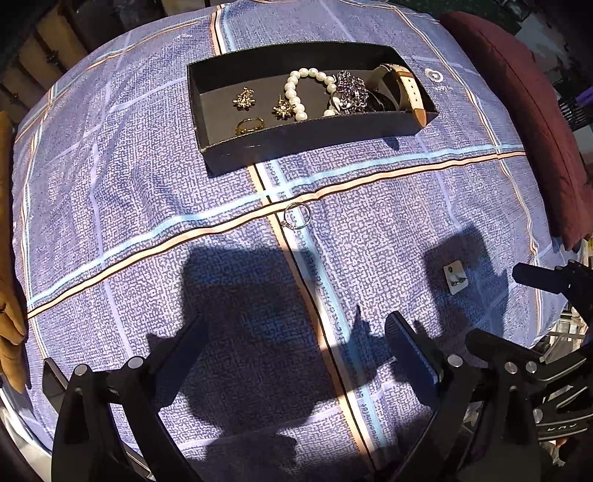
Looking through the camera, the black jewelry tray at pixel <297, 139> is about 5.8 inches away.
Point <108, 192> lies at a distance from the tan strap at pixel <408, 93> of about 10.0 inches.
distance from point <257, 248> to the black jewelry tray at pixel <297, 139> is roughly 3.2 inches
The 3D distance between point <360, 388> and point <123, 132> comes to 11.7 inches.
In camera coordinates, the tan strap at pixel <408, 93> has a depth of 5.0 inches.
